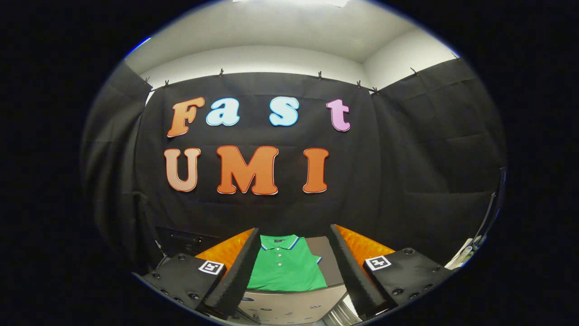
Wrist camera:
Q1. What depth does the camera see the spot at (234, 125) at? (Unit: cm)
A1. 92.7 cm

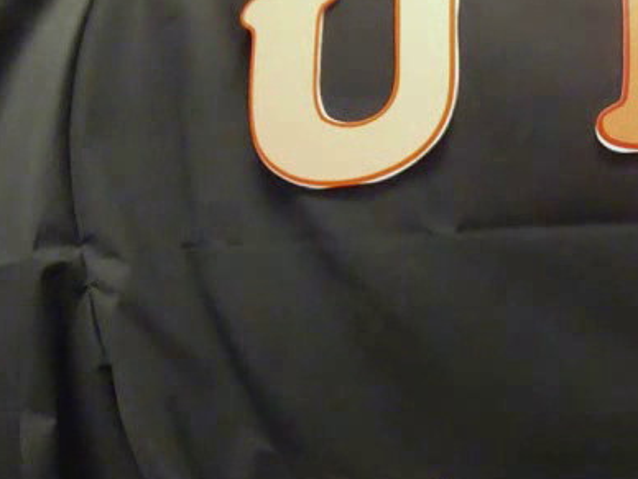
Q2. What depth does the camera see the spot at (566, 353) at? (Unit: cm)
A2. 50.2 cm

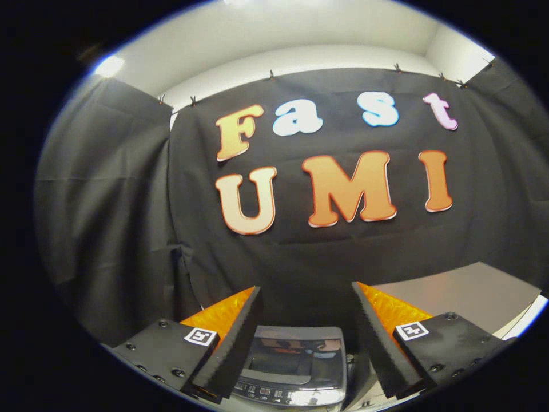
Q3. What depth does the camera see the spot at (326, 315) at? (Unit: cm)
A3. 74.5 cm

